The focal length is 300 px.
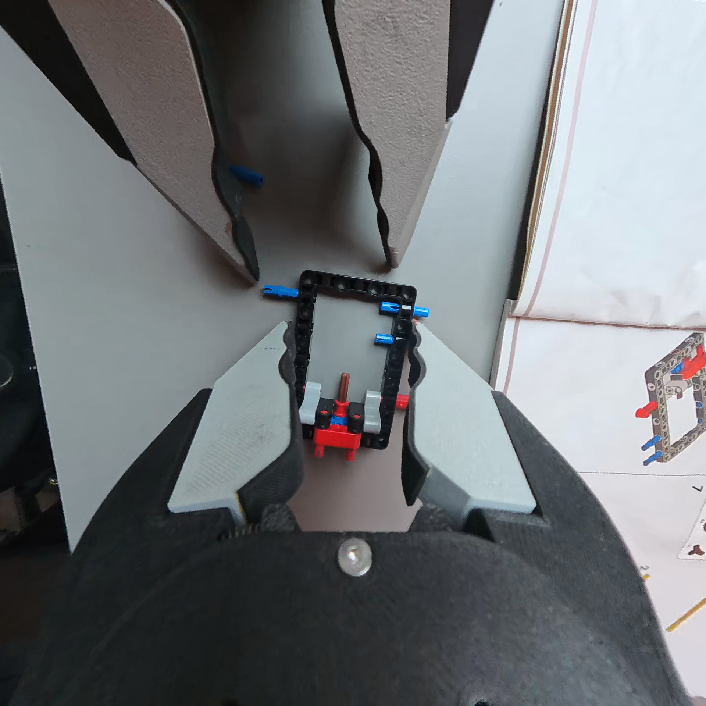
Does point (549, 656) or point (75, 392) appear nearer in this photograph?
point (549, 656)

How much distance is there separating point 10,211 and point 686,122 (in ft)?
0.999

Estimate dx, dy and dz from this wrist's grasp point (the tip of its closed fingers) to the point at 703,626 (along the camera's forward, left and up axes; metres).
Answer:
(0.047, -0.237, -0.198)

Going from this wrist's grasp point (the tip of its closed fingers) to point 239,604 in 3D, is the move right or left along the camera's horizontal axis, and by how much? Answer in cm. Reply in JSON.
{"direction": "left", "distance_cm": 1.7}

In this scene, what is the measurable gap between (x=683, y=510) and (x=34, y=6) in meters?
0.326

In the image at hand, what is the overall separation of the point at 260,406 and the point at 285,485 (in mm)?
24

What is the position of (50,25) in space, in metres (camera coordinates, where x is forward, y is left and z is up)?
(0.061, 0.062, 0.067)

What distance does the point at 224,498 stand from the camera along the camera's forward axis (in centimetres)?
6.2

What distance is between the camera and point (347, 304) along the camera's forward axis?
151 mm

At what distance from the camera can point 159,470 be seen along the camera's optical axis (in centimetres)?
6.8

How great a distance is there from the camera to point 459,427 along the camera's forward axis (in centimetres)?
8.0

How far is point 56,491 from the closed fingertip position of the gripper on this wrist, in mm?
403

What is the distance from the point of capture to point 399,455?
0.568ft

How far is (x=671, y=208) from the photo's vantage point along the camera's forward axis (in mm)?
131

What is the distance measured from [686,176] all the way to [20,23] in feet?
0.732

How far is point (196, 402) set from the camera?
86 millimetres

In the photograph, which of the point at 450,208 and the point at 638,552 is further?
the point at 638,552

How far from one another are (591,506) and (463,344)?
0.333 ft

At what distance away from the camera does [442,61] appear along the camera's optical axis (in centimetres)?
7.1

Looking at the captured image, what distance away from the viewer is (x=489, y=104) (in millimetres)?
128

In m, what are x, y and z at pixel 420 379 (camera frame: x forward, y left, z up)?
(0.097, -0.022, -0.009)

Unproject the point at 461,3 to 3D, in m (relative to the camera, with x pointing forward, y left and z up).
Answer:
(0.063, -0.023, 0.075)

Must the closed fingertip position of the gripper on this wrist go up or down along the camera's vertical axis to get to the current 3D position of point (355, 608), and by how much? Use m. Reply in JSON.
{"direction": "down", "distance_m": 0.052}

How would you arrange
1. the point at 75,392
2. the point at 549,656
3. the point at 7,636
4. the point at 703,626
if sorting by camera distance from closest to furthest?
the point at 549,656
the point at 75,392
the point at 703,626
the point at 7,636

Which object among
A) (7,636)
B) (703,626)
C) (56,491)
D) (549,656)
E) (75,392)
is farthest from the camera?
(56,491)

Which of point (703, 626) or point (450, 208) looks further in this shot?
point (703, 626)
